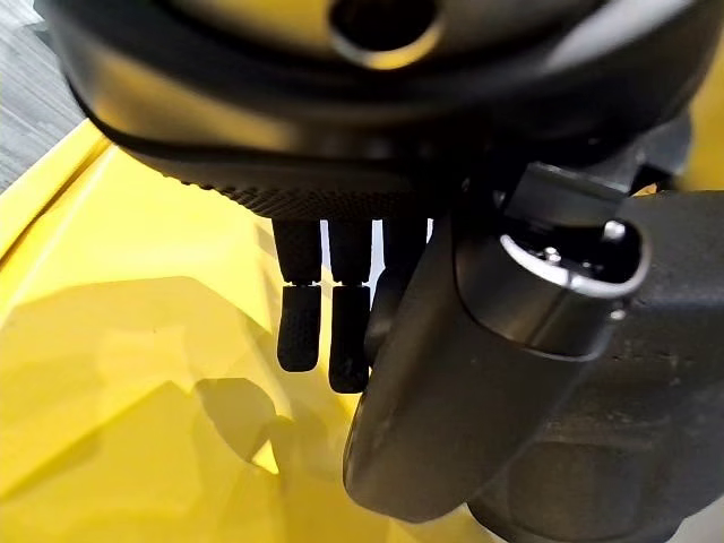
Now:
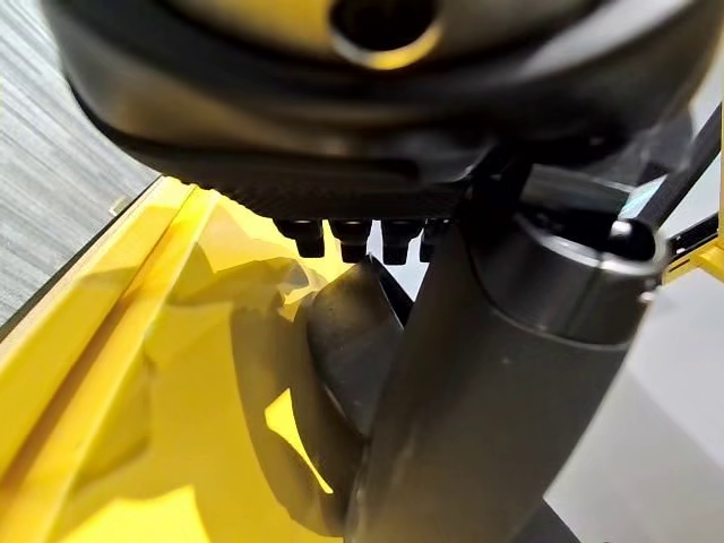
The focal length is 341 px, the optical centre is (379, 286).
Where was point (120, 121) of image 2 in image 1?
on the gripper
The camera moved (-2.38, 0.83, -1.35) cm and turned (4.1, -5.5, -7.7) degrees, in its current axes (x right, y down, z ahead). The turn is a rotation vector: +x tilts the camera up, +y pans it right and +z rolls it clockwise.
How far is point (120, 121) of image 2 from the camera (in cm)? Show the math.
In image 1: it moves with the camera, so can't triangulate
Estimated depth ~ 5.1 cm
